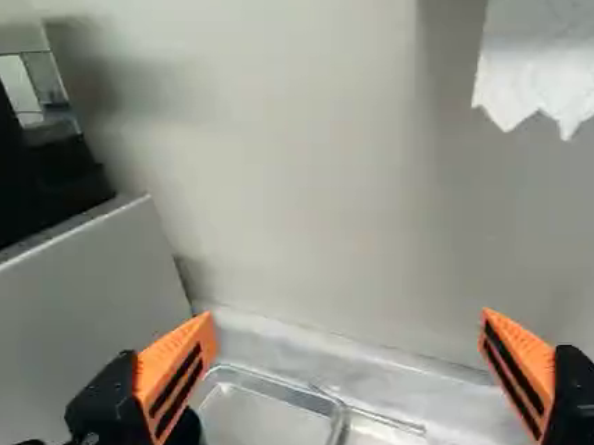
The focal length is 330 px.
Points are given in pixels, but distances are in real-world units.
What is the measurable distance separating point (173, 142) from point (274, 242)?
181 millimetres

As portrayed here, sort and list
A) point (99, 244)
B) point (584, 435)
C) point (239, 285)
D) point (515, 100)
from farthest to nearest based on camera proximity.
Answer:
point (239, 285), point (99, 244), point (515, 100), point (584, 435)

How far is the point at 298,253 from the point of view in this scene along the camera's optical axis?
0.449m

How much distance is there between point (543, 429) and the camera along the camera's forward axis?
0.341ft

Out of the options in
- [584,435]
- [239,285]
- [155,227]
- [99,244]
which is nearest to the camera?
[584,435]

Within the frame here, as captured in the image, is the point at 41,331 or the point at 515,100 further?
the point at 41,331

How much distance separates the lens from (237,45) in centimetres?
36.3

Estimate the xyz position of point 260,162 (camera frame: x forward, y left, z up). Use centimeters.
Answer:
(41.2, 4.1, 7.1)

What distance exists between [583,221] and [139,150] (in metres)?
0.531

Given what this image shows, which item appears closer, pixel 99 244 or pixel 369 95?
pixel 369 95

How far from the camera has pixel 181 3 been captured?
14.62 inches

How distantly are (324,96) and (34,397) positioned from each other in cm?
39.1

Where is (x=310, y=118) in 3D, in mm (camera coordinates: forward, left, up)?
(360, -16, 108)

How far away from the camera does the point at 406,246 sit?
371mm

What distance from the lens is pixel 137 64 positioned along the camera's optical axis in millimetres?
430

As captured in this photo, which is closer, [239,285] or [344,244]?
[344,244]

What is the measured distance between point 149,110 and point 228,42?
14.9 cm

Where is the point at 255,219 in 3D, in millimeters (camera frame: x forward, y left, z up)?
(456, 54, 3)

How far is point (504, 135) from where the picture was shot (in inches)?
11.04

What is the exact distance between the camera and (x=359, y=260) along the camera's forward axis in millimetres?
410

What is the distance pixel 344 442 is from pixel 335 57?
1.538 feet

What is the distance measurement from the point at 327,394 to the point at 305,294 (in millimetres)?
152

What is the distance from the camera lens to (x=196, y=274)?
0.564 meters
